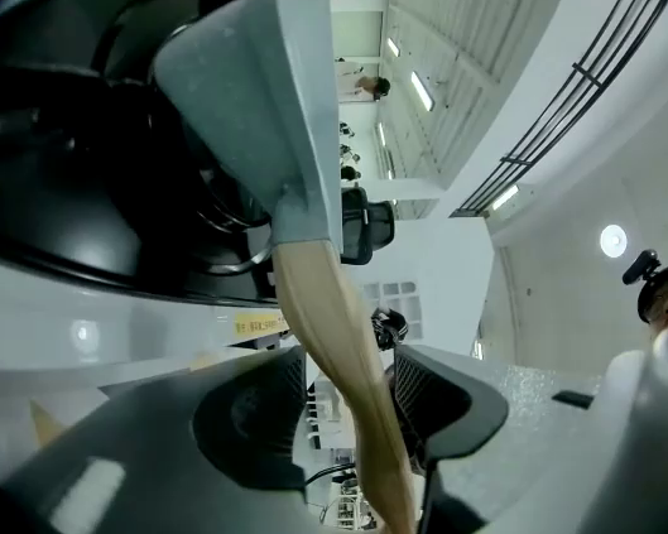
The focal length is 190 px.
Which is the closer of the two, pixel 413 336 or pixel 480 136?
pixel 480 136

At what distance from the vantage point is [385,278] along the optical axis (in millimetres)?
3031

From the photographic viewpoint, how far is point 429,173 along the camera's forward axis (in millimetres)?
3083

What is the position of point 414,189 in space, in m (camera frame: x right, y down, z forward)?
(1.148, -1.111, 2.453)

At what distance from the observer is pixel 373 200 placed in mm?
2517

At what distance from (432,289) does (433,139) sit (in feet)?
9.24

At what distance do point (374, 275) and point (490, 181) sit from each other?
2.49m

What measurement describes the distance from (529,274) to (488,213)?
2.27 m

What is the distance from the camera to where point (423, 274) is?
302.0 centimetres

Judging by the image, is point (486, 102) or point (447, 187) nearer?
point (486, 102)

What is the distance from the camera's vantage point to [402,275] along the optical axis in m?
3.03

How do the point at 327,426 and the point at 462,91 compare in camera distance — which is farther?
the point at 327,426

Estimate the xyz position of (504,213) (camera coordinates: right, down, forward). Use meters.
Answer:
(4.551, -1.397, 3.833)

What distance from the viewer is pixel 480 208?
10.350ft

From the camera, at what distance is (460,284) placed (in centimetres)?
295.7

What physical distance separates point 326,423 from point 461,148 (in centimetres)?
427.2

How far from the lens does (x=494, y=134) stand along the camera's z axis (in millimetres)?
1270
